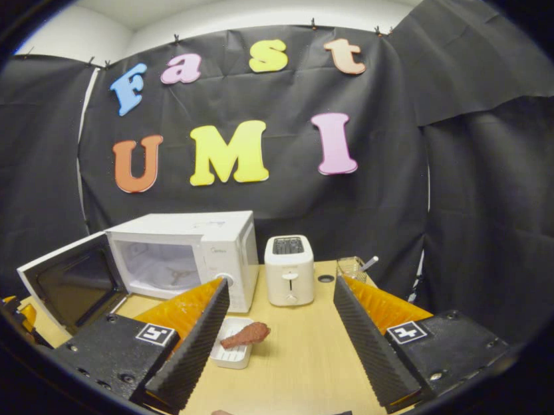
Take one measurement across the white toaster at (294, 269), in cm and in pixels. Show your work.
Actual size ≈ 12.0 cm
Edge pixels: (265, 272), (314, 268)
Apparent size = √((314 - 265)² + (272 - 268)²) = 49 px
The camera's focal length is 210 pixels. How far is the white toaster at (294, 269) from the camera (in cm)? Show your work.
Distance = focal length × actual size / apparent size = 210 × 12.0 / 49 = 51.4 cm
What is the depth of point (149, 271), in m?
0.551
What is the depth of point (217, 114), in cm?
87.3
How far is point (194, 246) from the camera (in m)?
0.446
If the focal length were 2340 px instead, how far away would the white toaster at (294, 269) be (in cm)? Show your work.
Distance = focal length × actual size / apparent size = 2340 × 12.0 / 49 = 573.1 cm
